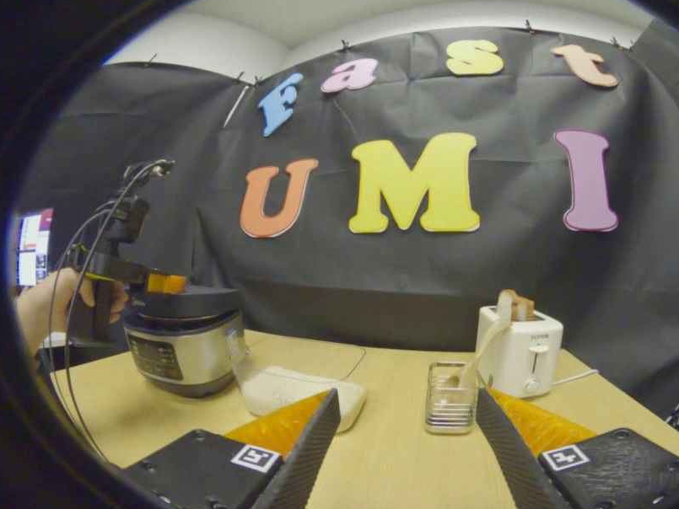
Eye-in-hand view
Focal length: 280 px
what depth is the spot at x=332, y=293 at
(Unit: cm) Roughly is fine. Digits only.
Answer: 78
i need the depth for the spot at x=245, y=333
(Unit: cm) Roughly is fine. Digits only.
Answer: 89
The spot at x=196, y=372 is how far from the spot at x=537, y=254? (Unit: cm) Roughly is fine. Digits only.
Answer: 77
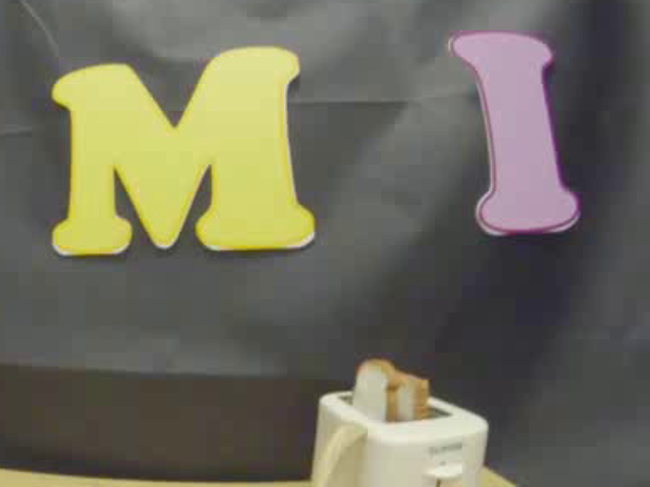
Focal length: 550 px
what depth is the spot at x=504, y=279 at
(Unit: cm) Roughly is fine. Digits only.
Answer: 69
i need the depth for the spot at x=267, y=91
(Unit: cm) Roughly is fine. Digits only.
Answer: 73
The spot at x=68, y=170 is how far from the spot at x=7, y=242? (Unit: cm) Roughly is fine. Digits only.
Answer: 15
